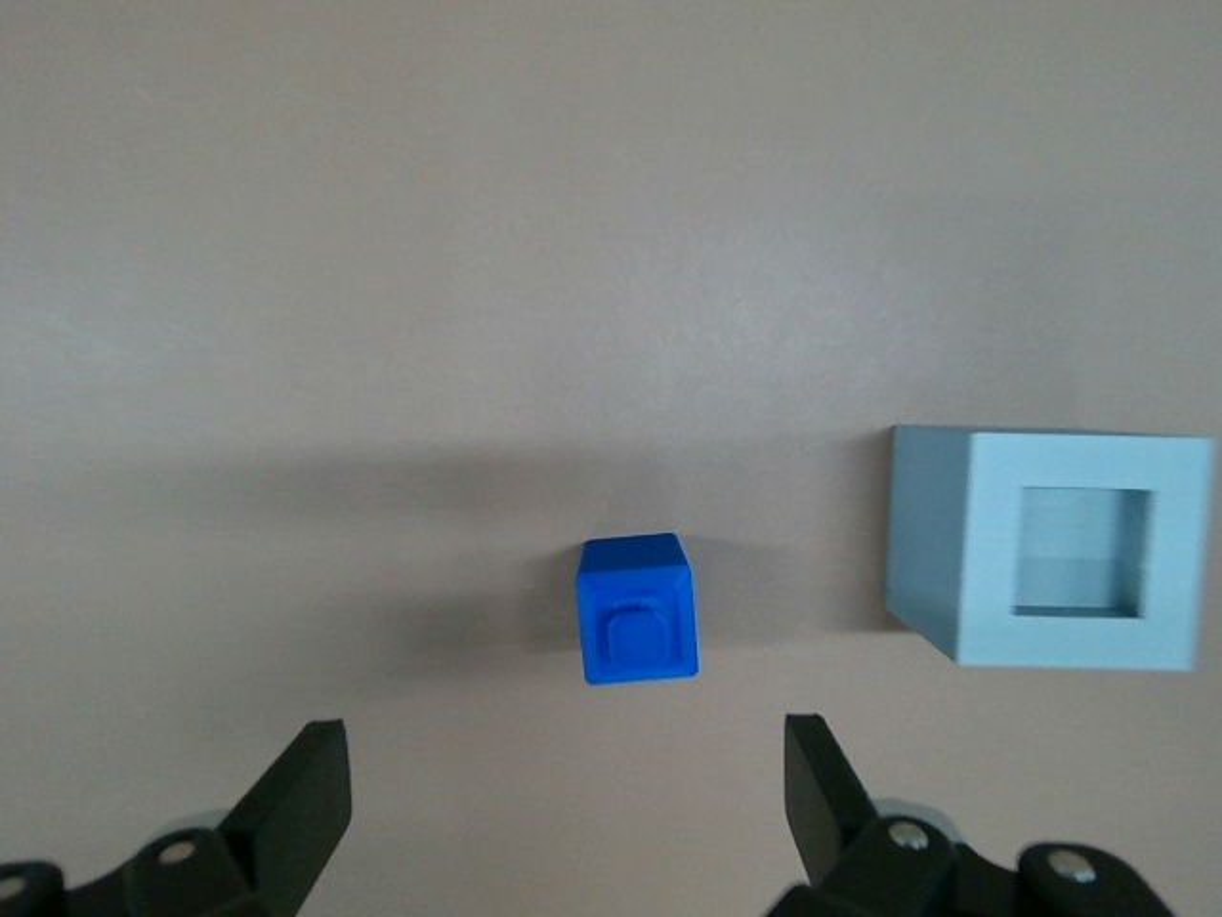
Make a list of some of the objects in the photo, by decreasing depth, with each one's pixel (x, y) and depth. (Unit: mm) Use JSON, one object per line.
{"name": "blue cube", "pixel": [634, 595], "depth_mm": 287}
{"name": "light blue box", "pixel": [1007, 547], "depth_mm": 279}

